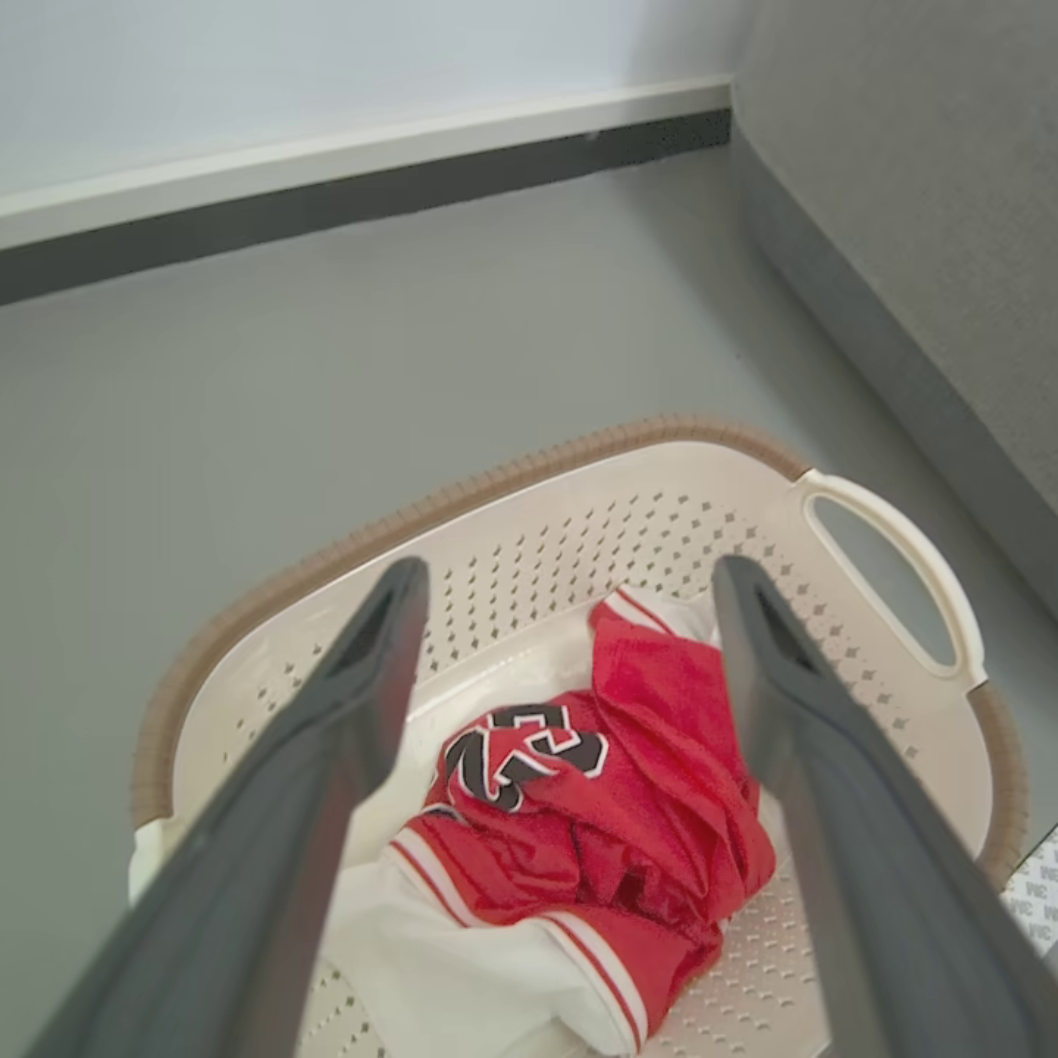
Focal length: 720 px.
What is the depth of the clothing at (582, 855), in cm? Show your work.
Actual size ≈ 15.8 cm
Opposite edges: (447, 740), (710, 965)
Apparent size = √((710 − 447)² + (965 − 740)²) = 346 px
Distance = focal length × actual size / apparent size = 720 × 15.8 / 346 = 32.9 cm
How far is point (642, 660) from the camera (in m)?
0.36
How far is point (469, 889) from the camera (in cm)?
31.3
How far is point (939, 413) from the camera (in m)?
0.45
